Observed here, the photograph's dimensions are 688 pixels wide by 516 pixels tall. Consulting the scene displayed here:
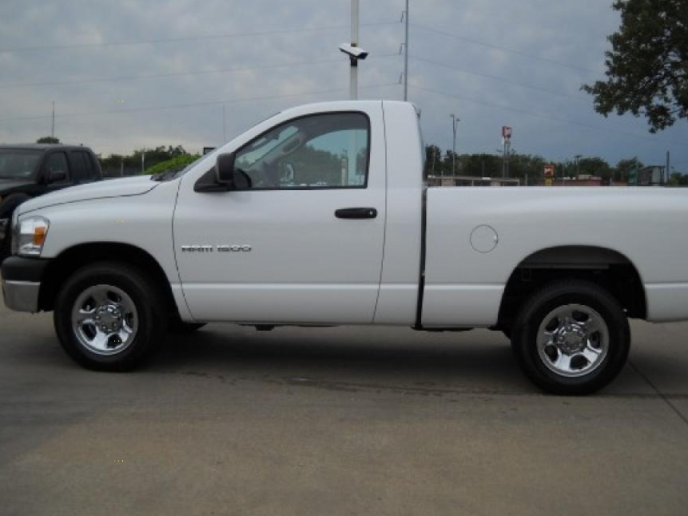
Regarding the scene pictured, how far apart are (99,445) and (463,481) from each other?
6.53 ft

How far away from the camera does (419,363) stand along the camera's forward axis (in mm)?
5959

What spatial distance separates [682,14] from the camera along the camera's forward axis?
812 inches

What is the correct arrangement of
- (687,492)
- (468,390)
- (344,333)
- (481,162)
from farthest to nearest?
(481,162) → (344,333) → (468,390) → (687,492)

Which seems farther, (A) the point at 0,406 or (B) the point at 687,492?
(A) the point at 0,406

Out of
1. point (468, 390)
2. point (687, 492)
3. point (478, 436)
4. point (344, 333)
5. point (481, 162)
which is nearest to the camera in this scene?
point (687, 492)

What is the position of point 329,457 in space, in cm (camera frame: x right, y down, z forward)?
(-8, 107, 391)

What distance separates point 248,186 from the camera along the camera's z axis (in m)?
5.17

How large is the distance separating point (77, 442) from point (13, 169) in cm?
928

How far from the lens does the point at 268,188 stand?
5162 millimetres

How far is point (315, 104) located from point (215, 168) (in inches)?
35.2

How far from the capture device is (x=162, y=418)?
14.7ft

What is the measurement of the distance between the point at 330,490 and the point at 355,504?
192mm

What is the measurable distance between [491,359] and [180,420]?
2829 millimetres

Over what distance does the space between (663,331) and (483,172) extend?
5.04 meters

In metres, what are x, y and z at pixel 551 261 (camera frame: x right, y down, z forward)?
(1.48, 0.03, 5.09)

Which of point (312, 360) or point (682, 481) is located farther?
point (312, 360)

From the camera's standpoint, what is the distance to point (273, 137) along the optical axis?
5.23 m

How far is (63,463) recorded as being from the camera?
3.77m

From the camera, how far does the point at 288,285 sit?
509cm

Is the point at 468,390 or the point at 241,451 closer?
the point at 241,451

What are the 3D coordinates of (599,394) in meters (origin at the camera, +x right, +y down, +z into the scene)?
(1.83, 0.97, 5.12)

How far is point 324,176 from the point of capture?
517cm
